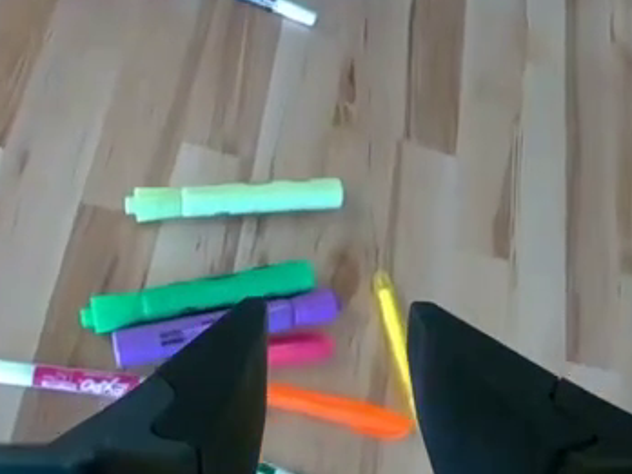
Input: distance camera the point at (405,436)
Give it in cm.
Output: about 33.2 centimetres
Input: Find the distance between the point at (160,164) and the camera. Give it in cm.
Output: about 32.7 centimetres
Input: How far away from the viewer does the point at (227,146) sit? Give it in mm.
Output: about 344 millimetres
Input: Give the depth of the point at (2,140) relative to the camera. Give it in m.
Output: about 0.302 metres
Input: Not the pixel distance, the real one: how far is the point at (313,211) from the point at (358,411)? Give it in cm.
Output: about 11.6 centimetres
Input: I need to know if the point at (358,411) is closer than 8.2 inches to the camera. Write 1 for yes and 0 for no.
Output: 0
